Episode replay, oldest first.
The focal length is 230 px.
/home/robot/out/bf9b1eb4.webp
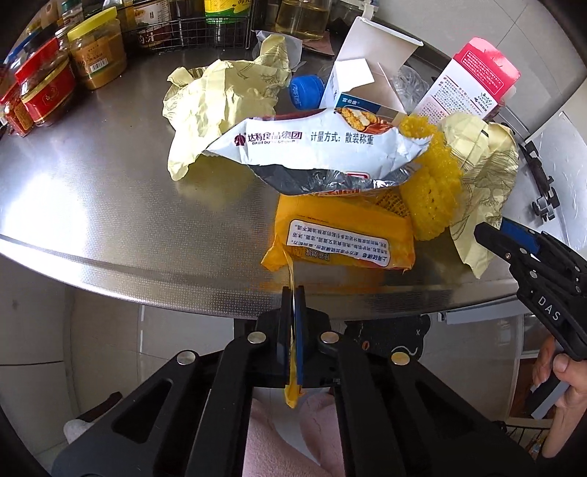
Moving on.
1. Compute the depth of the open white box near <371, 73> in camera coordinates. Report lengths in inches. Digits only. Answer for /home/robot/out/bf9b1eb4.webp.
4.0
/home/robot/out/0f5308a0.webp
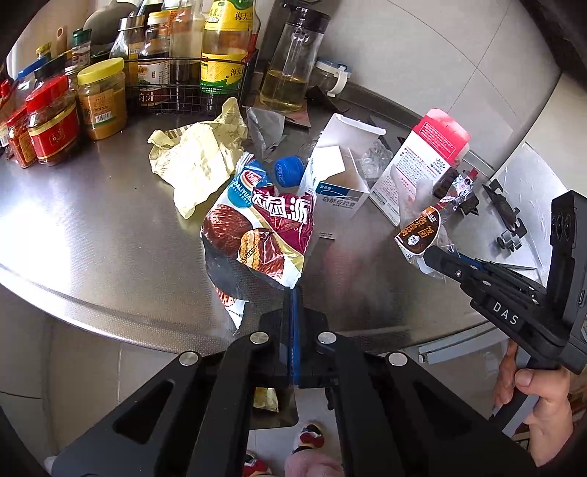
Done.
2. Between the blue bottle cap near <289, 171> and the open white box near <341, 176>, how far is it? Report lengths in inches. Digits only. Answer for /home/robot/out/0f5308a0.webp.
2.6
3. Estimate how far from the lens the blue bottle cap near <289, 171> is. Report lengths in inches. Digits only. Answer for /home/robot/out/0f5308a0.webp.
8.2
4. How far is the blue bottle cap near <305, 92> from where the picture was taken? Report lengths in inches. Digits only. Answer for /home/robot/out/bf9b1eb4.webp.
5.9
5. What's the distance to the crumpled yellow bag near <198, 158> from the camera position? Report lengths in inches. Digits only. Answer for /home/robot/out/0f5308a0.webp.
6.7
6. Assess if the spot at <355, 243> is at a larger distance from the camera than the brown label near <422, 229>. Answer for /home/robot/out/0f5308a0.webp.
yes
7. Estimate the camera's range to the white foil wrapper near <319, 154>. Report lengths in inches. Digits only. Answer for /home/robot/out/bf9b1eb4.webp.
3.0
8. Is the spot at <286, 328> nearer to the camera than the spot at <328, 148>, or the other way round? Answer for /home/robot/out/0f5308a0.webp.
spot at <286, 328>
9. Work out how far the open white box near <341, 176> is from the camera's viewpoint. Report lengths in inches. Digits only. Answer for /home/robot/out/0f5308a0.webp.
6.3
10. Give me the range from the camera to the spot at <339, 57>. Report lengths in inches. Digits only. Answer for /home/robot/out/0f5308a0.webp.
17.1
